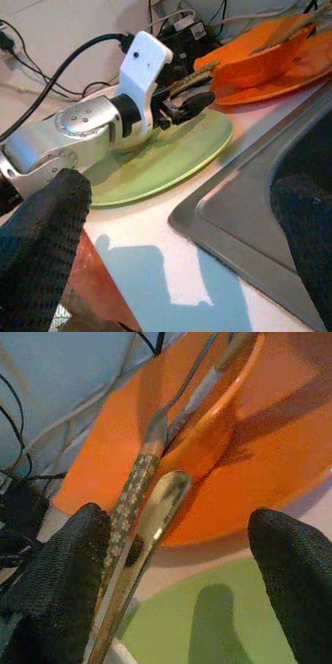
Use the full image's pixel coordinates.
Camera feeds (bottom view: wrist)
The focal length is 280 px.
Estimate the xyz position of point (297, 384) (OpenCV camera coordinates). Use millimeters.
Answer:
(88, -76, 191)

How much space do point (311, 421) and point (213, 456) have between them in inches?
2.33

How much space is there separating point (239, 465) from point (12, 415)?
1.143ft

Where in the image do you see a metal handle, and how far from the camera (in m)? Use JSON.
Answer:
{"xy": [158, 505], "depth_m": 0.110}

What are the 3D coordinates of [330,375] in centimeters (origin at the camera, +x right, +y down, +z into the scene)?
(9.8, -7.3, 17.0)

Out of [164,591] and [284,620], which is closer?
[284,620]

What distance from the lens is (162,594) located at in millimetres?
155

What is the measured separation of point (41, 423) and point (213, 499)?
32.4 centimetres

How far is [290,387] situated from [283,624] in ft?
0.55

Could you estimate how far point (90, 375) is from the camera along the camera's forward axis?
1.173 ft

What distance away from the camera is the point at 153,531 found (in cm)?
10.5

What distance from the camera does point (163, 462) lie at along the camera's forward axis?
0.452ft

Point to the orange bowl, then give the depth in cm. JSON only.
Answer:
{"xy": [223, 435], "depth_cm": 18.3}

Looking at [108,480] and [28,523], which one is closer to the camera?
[108,480]

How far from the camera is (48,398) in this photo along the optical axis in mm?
375

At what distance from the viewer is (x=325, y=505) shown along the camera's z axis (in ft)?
0.44

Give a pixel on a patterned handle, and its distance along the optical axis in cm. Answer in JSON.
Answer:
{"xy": [130, 499], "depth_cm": 13.2}

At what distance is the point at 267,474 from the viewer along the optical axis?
159 mm

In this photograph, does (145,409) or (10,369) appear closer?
(145,409)

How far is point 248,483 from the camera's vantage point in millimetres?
166
